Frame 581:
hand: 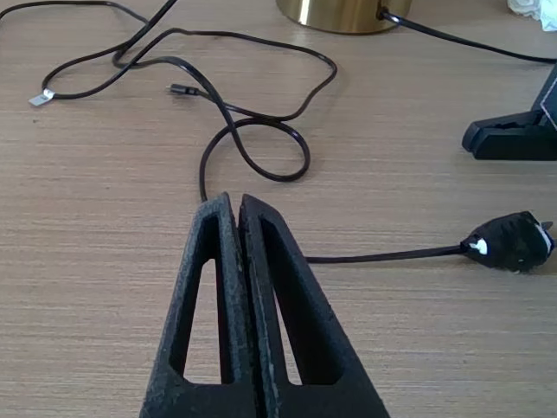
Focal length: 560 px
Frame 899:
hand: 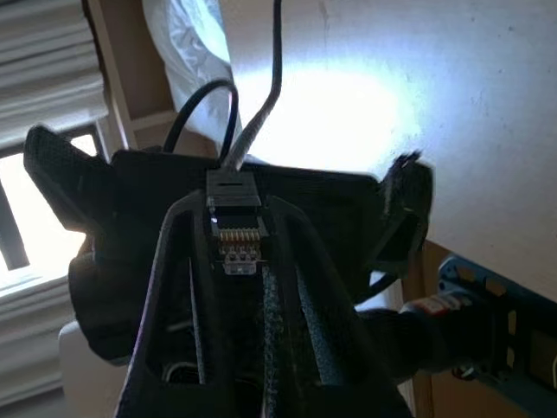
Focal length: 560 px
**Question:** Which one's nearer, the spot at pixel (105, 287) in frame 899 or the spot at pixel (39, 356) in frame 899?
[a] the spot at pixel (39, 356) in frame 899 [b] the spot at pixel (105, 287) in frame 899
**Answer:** b

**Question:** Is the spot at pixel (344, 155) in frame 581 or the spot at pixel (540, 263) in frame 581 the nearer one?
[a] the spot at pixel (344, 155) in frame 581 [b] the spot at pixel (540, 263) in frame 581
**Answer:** b

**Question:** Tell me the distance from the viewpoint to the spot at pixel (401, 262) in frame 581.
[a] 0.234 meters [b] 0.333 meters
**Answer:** b

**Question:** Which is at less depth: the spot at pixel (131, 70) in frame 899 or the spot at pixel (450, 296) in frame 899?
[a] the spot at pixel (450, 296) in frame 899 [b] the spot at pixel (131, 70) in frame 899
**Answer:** a

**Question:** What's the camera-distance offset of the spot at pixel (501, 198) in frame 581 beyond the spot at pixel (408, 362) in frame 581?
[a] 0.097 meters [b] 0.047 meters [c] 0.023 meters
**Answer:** a

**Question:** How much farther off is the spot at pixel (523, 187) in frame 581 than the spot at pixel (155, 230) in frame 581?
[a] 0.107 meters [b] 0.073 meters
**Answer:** b

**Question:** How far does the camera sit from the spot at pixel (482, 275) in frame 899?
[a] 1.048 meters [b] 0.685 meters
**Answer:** b

